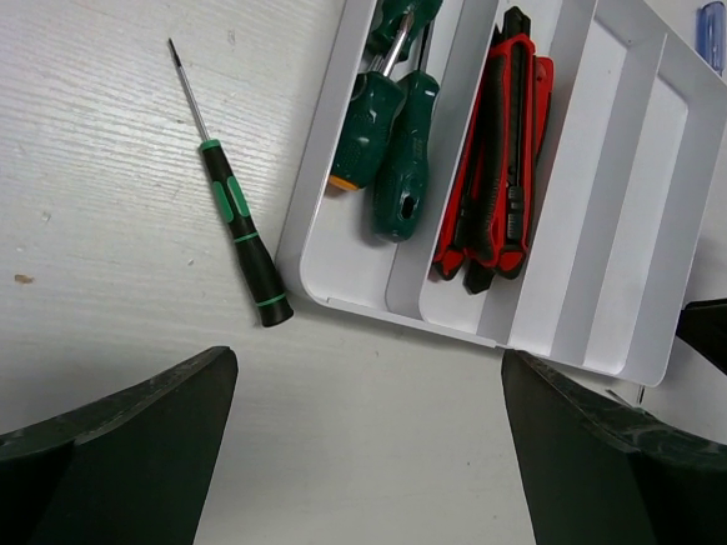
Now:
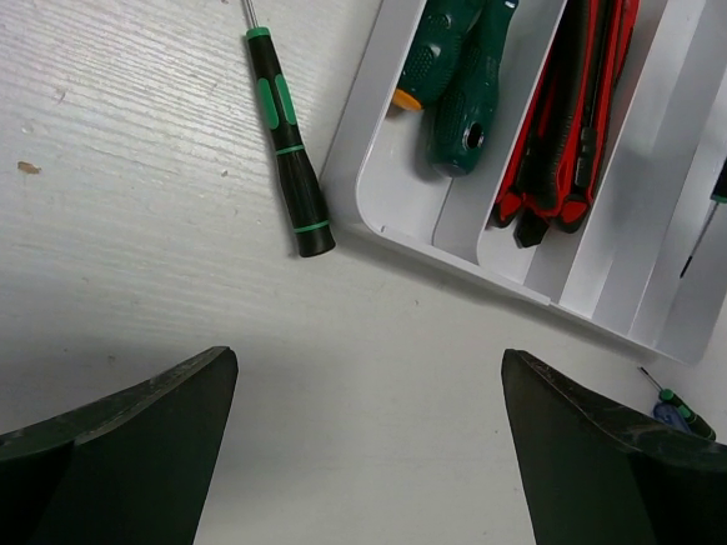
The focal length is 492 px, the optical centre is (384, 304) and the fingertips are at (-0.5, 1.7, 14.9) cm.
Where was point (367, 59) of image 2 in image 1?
[308, 151]
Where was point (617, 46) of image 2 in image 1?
[534, 113]
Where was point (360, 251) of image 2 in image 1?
[319, 314]
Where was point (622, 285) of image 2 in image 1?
[573, 320]
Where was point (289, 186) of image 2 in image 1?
[248, 268]
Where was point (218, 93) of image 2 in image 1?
[180, 197]
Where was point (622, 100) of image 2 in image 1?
[547, 159]
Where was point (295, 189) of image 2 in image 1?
[253, 270]
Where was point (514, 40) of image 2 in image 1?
[440, 118]
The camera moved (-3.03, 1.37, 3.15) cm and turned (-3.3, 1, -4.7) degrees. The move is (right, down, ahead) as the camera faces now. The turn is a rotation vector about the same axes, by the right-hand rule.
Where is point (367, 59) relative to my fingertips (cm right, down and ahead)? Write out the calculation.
In image 1: (308, 151)
Lens distortion: small
With the camera's turn undone = (308, 151) rotated by (3.3, -1, 4.7) degrees = (312, 113)
Shift in x = 312 − 367 = -55 px
Pixels from centre = 312 − 384 = -72 px
Depth = (focal length × move right − pixels from centre × move ahead) / shift = (492 × (-3.03) − (-72) × 3.15) / (-55) = (-1490.76 − (-226.8)) / (-55) = -1263.96 / (-55) = 23.0 cm
Right of the camera = (x − centre x) × depth / focal length = (367 − 384) × 23.0 / 492 = -0.8 cm
Down from the camera = (y − centre y) × depth / focal length = (59 − 304) × 23.0 / 492 = -11.5 cm
From the fingertips = (right, down, depth) − fingertips = (-0.8, -11.5, 23.0) − (-0.5, 1.7, 14.9) = (-0.3, -13.2, 8.1) cm
Between the fingers? no
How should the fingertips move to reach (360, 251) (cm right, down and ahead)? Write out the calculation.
In image 1: (319, 314)
Lens distortion: small
With the camera's turn undone = (319, 314) rotated by (3.3, -1, 4.7) degrees = (311, 280)
Shift in x = 311 − 360 = -49 px
Pixels from centre = 311 − 384 = -73 px
Depth = (focal length × move right − pixels from centre × move ahead) / shift = (492 × (-3.03) − (-73) × 3.15) / (-49) = (-1490.76 − (-229.95)) / (-49) = -1260.81 / (-49) = 25.7 cm
Right of the camera = (x − centre x) × depth / focal length = (360 − 384) × 25.7 / 492 = -1.3 cm
Down from the camera = (y − centre y) × depth / focal length = (251 − 304) × 25.7 / 492 = -2.8 cm
From the fingertips = (right, down, depth) − fingertips = (-1.3, -2.8, 25.7) − (-0.5, 1.7, 14.9) = (-0.8, -4.5, 10.8) cm
Between the fingers? no
